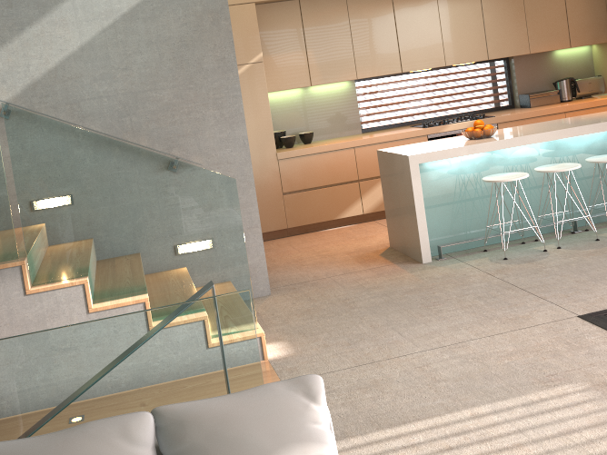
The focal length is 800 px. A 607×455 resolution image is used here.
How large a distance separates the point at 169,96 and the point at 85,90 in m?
0.62

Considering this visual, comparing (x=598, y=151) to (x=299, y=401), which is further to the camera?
(x=598, y=151)

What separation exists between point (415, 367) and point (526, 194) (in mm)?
2968

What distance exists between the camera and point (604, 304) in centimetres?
512

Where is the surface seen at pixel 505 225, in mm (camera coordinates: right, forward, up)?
(1742, 7006, 22)

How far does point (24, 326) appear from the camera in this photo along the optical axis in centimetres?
464

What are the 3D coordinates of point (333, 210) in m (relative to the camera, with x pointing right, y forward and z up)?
(0.32, 8.59, 0.19)

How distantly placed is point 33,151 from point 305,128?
4750 mm

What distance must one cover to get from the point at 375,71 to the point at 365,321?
400 centimetres

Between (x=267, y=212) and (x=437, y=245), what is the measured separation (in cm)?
224

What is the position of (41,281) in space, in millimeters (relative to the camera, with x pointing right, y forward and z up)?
(-1520, 4712, -312)

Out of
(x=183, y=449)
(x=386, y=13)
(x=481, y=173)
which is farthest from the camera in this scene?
(x=386, y=13)

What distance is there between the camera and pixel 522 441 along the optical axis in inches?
141

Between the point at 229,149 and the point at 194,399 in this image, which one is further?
the point at 229,149

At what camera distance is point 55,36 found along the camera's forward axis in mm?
5748

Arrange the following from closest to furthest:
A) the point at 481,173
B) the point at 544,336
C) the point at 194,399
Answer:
the point at 194,399 → the point at 544,336 → the point at 481,173

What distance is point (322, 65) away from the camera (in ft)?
28.0

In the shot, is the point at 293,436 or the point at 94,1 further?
the point at 94,1

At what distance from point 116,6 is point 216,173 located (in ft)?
6.04

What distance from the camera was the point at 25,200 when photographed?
4616mm

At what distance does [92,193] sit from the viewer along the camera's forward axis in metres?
4.70

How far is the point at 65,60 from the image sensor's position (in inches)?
228

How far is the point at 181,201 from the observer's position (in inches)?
190
